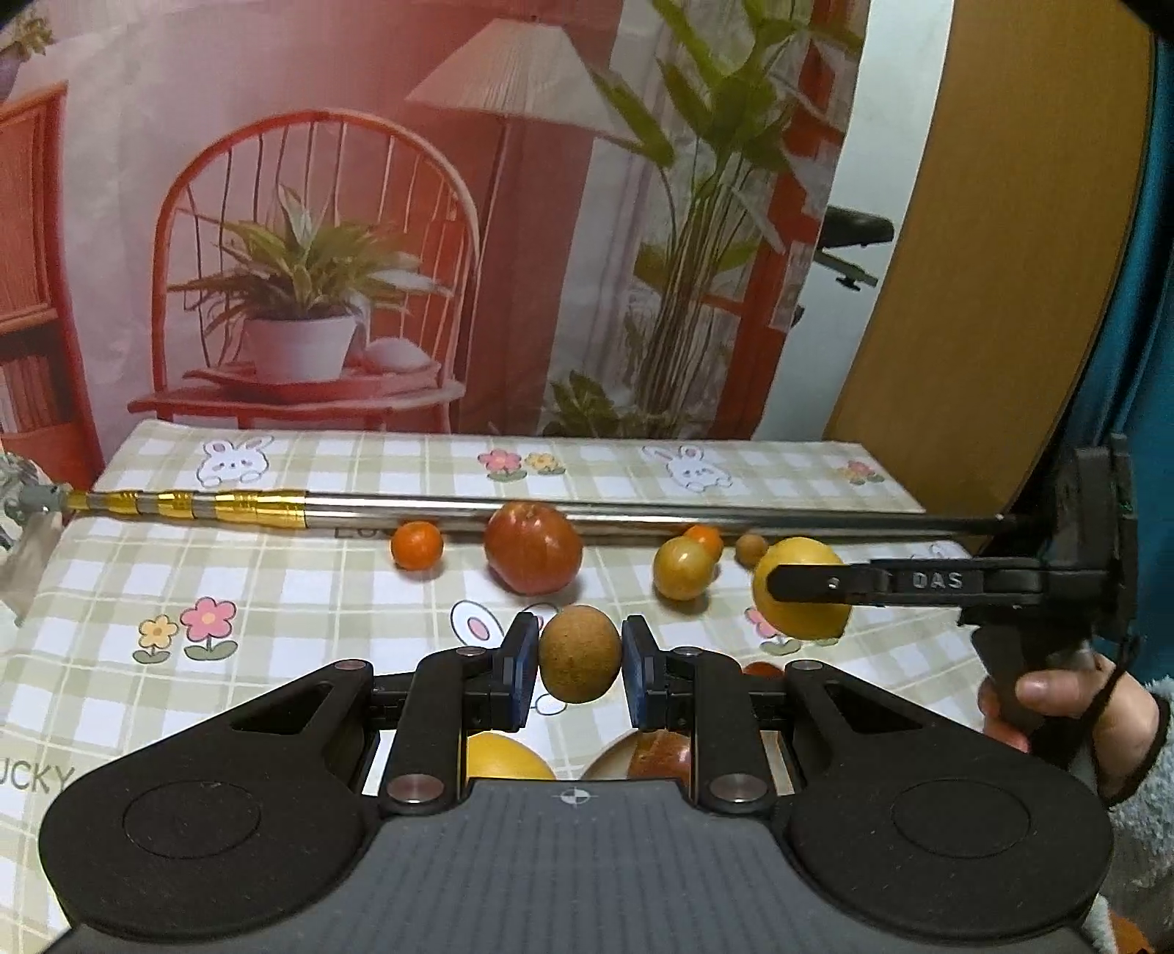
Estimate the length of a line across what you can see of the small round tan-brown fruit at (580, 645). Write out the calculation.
Actual size ≈ 2.7 cm
Opposite edges: (580, 605), (580, 702)
Size in pixels = 702 - 605 = 97 px
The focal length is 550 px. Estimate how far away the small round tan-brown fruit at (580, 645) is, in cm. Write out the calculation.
Depth = focal length * actual size / size in pixels = 550 * 2.7 / 97 = 15.3 cm
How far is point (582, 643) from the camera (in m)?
0.141
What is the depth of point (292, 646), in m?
0.297
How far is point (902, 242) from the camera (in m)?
0.566
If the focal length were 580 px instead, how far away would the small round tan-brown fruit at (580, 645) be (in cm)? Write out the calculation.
Depth = focal length * actual size / size in pixels = 580 * 2.7 / 97 = 16.1 cm
